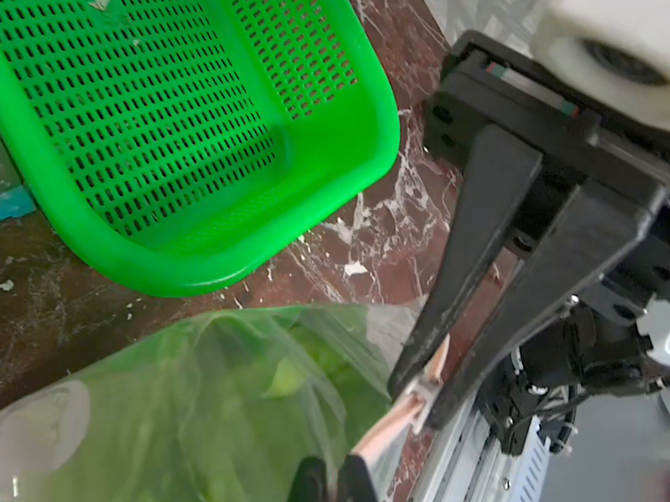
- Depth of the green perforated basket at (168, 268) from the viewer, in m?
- 0.229 m from the camera.
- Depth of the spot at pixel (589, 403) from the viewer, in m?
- 0.667 m from the camera.
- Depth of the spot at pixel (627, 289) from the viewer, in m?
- 0.177 m from the camera.
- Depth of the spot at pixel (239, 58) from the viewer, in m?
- 0.417 m from the camera.
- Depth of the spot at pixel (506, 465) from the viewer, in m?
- 0.511 m from the camera.
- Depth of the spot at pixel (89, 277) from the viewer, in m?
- 0.298 m from the camera.
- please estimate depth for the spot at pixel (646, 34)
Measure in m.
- 0.077 m, roughly.
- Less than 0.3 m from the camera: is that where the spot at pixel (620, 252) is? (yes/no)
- Yes.
